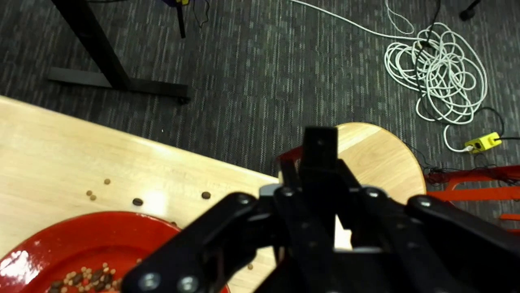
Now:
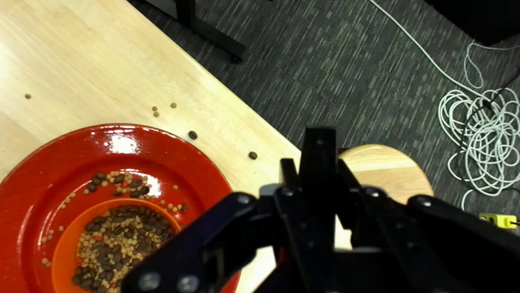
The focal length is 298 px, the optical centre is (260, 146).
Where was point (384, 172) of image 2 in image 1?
[355, 147]
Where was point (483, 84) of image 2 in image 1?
[414, 28]
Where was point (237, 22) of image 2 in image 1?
[171, 66]
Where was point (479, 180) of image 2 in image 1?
[450, 113]
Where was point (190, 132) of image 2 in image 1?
[134, 200]
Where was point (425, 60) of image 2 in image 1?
[354, 28]
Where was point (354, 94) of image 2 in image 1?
[306, 85]
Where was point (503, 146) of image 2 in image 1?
[457, 74]
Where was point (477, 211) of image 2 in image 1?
[462, 142]
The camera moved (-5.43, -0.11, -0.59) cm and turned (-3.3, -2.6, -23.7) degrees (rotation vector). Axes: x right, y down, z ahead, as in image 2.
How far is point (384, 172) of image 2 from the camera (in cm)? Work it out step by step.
Same point in image 1: (355, 147)
Lens distortion: small
Without the rotation = (355, 147) rotated by (3.3, 2.6, 23.7) degrees = (364, 172)
Disparity in x = 364 - 384 = -20 px
Pixels from centre = 364 - 260 = 104 px
Depth = (focal length × move right - pixels from centre × move ahead) / disparity = (298 × (-5.43) - 104 × (-0.59)) / (-20) = (-1618.14 - (-61.36)) / (-20) = -1556.78 / (-20) = 77.8 cm
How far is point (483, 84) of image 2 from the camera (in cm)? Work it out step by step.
Same point in image 1: (414, 28)
Lens distortion: small
Without the rotation = (414, 28) rotated by (3.3, 2.6, 23.7) degrees = (474, 83)
Disparity in x = 474 - 483 = -9 px, too small to triangulate
Estimated depth ≈ 174.6 cm
